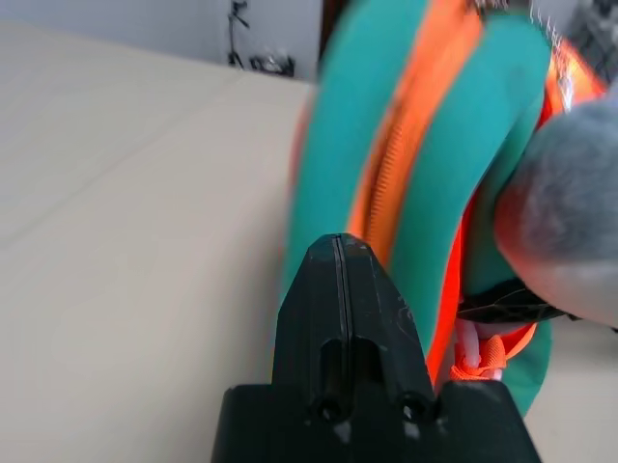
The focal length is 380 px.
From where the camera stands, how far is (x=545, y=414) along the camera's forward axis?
0.28m

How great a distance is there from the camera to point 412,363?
71 millimetres

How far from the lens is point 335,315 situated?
82mm

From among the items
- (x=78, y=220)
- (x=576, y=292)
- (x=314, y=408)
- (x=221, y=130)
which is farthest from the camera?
(x=221, y=130)

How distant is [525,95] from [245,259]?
28.0 cm

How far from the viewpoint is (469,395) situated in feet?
0.21

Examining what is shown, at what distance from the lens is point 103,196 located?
0.41 meters

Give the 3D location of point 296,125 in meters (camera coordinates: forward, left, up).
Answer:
(0.581, 0.018, 0.164)

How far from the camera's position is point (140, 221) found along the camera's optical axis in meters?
0.39

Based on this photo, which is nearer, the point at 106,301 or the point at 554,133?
the point at 554,133

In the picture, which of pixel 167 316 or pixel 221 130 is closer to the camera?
pixel 167 316

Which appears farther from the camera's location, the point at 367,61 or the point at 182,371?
the point at 182,371

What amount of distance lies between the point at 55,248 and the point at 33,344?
0.338ft

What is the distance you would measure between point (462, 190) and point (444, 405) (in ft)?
0.26

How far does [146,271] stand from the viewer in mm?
338

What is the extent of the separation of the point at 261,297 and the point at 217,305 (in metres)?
0.04

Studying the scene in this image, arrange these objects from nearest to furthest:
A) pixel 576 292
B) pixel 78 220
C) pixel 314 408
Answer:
pixel 314 408
pixel 576 292
pixel 78 220

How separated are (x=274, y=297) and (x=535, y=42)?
26.0 centimetres

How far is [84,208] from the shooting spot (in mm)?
391

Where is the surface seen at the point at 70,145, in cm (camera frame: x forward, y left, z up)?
(47.7, 29.8, 11.1)

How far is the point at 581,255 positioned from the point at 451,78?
0.220 ft

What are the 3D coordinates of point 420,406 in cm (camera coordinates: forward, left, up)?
(6.4, -1.9, -2.9)

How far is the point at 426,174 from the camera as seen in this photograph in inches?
5.01
